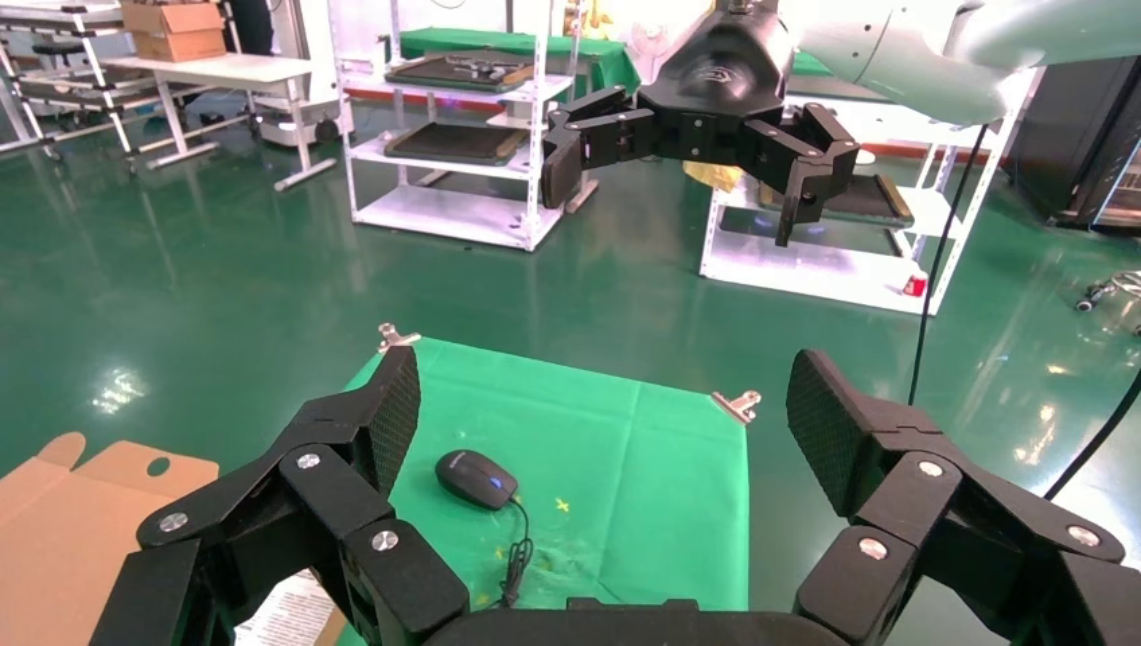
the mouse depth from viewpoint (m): 0.68
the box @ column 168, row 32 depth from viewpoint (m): 3.01
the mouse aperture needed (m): 0.06
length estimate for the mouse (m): 0.10
